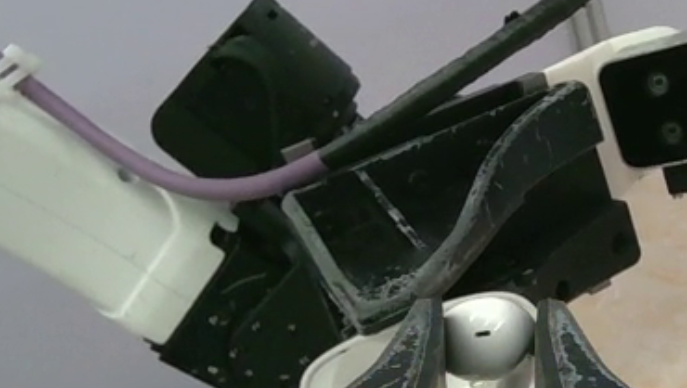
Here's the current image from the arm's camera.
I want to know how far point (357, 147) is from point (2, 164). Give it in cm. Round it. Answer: roughly 14 cm
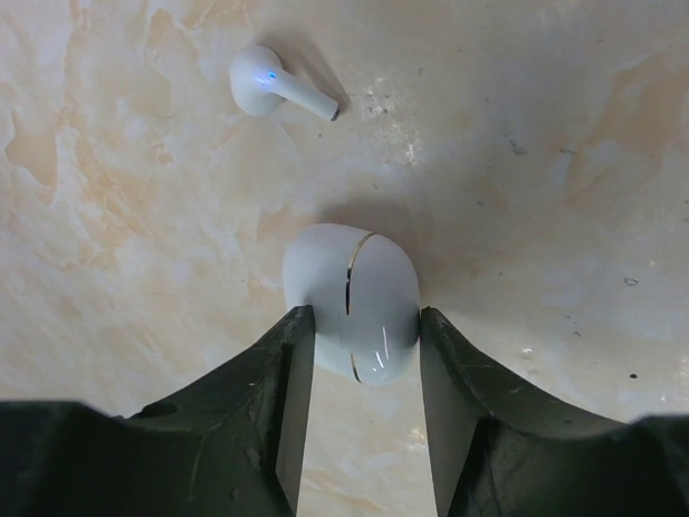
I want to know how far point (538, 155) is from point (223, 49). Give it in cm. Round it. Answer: roughly 10 cm
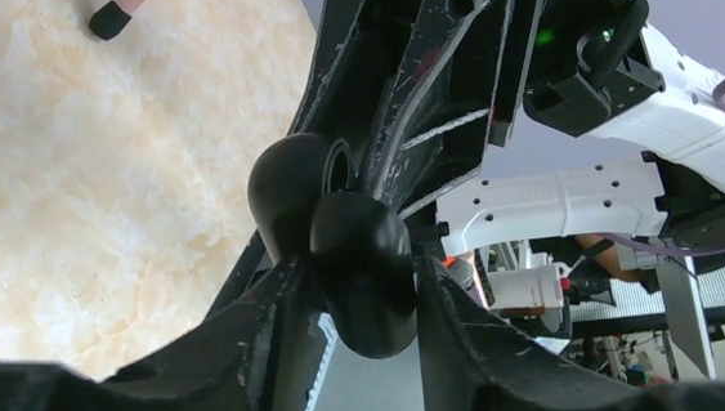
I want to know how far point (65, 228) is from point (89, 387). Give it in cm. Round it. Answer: roughly 35 cm
